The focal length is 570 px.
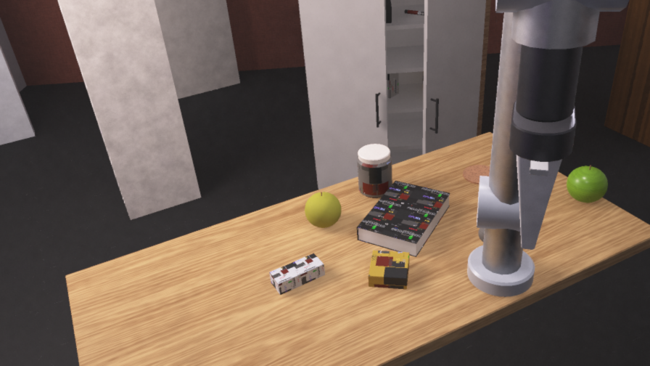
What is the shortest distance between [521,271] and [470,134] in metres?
1.48

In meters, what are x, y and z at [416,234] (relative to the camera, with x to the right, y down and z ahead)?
(0.189, 0.105, 1.179)

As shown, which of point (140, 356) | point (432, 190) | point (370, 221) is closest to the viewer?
point (140, 356)

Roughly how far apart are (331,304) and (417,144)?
158.0cm

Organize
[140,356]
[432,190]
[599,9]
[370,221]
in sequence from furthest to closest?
1. [432,190]
2. [370,221]
3. [140,356]
4. [599,9]

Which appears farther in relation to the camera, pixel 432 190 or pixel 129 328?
pixel 432 190

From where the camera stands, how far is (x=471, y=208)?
4.254 ft

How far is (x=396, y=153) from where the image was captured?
2865mm

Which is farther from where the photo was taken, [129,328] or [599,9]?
[129,328]

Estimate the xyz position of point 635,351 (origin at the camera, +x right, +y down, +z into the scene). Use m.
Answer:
(0.958, 0.519, 1.770)

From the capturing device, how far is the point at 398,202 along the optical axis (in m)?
1.28

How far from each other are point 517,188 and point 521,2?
522 mm

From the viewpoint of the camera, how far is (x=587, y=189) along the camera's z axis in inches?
48.67

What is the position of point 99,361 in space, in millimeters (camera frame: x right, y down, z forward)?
(-396, 313, 1008)

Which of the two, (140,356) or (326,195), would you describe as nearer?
(140,356)

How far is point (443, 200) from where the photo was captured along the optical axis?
4.167 ft

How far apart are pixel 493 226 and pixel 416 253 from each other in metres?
0.22

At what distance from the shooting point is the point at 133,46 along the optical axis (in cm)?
224.6

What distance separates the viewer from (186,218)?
8.411 feet

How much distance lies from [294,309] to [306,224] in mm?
266

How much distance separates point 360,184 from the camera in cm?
136.2

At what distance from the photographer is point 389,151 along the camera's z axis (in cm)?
132.7

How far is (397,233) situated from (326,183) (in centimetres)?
145.7
